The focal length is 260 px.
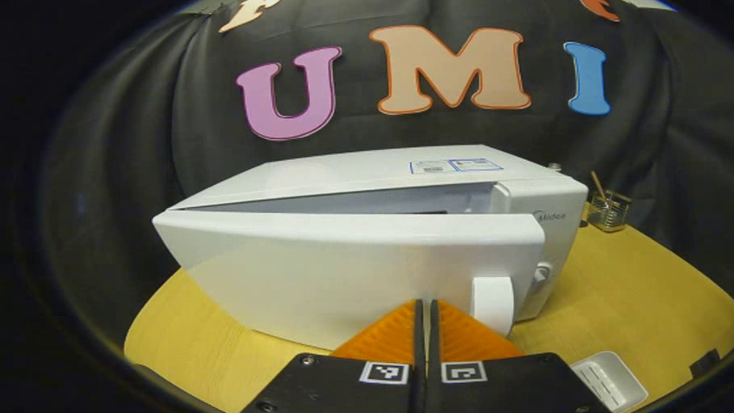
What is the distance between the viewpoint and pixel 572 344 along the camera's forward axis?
0.204 meters

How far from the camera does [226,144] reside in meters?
0.604

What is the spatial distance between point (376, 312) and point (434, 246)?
82 millimetres

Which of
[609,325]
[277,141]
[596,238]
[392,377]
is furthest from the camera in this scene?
[277,141]

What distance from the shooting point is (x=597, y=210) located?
43.5cm

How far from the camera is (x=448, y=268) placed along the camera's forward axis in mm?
133

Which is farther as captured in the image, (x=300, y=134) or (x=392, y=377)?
(x=300, y=134)

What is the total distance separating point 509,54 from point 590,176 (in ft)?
1.319

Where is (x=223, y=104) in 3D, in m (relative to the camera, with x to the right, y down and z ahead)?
(-0.393, -0.291, 0.549)

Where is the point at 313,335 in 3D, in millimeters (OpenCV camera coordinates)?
(-62, 145, 230)

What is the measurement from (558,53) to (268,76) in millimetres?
715

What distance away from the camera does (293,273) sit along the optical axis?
0.168 metres

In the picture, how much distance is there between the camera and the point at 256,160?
62.9 cm

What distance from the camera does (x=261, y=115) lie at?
573mm

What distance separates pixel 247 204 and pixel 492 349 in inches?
8.24

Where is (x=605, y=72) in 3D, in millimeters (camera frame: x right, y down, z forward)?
(560, -403, 345)

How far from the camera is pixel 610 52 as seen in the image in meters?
0.309

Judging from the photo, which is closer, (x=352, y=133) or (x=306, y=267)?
(x=306, y=267)

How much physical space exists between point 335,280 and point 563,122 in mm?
645

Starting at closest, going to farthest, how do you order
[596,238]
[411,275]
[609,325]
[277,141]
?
[411,275]
[609,325]
[596,238]
[277,141]

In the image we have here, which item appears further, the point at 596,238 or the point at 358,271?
the point at 596,238

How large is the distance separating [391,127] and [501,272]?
0.499m

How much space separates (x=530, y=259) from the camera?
0.119m
